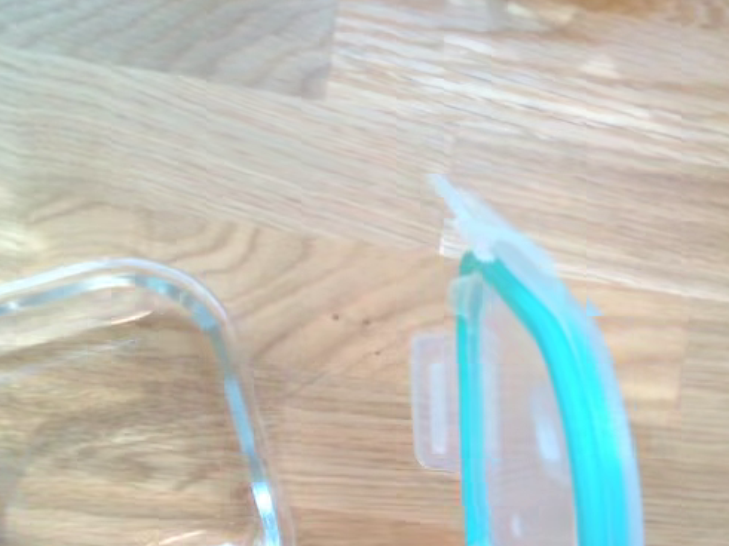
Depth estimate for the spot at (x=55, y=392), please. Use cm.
33.5
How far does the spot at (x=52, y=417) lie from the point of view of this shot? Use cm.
33.5
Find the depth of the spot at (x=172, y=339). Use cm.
33.5
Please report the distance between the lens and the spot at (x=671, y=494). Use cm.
34.1
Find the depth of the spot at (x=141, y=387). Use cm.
33.5
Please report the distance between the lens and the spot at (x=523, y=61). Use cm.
33.6
